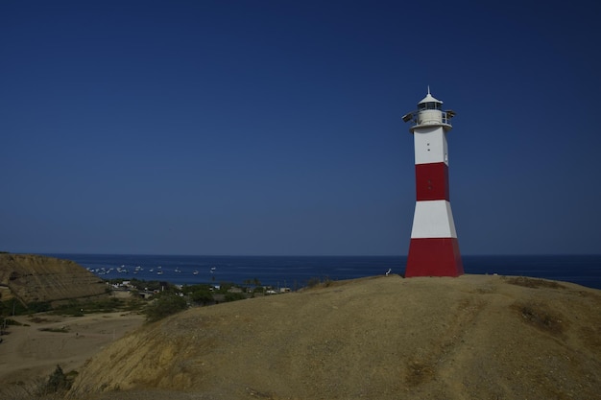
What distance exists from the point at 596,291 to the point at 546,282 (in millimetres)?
2199

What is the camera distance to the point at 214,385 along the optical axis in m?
12.8

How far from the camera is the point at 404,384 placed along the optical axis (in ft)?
41.8

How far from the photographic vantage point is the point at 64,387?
1980 cm

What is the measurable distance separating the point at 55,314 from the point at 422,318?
53250mm

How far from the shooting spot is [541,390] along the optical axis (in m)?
12.0

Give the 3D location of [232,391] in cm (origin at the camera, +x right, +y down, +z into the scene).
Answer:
(-174, 492, 1225)

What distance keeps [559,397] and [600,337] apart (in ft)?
13.3

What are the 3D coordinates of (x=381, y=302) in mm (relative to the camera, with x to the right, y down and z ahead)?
(2987, 3783, 17594)

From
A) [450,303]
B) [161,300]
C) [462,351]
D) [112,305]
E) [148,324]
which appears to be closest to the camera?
[462,351]

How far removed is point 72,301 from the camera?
217 feet

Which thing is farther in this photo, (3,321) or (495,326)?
(3,321)

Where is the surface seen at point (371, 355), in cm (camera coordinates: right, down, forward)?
(208, 459, 1410)

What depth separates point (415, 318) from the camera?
16.0 metres

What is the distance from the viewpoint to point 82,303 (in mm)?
66062

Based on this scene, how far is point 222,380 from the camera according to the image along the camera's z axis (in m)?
13.1

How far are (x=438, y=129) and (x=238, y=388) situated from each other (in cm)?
1682

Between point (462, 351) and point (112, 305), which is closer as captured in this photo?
point (462, 351)

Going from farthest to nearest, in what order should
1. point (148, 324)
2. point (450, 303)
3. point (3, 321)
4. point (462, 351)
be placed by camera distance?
point (3, 321) > point (148, 324) > point (450, 303) > point (462, 351)

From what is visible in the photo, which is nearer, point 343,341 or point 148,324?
point 343,341

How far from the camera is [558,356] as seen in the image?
531 inches

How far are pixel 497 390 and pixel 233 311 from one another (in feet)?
32.0

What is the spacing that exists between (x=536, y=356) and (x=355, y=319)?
5.60 m
